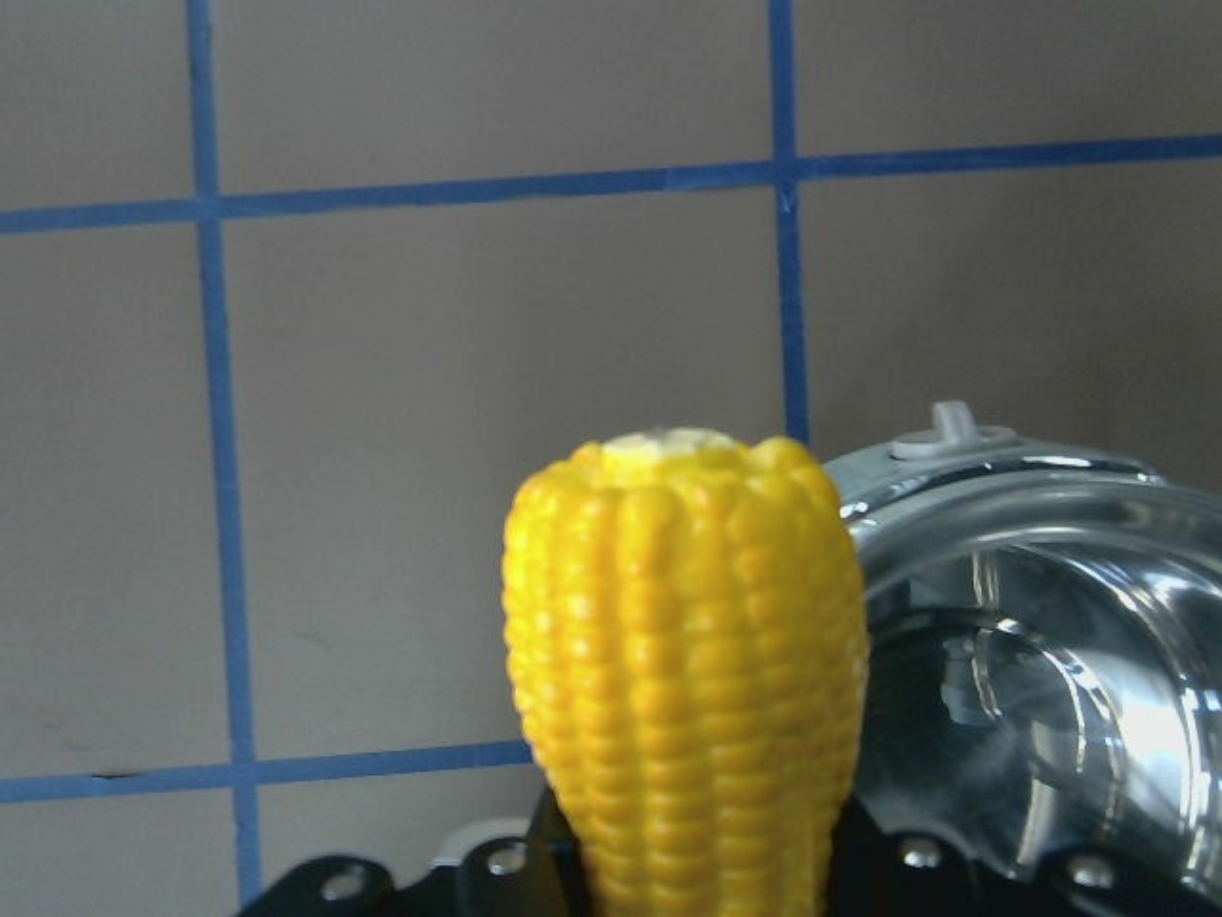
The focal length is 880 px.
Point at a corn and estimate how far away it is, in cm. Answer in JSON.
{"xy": [684, 612], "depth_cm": 11.0}
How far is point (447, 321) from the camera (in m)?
0.379
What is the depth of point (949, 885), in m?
0.107
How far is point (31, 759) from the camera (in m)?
0.378
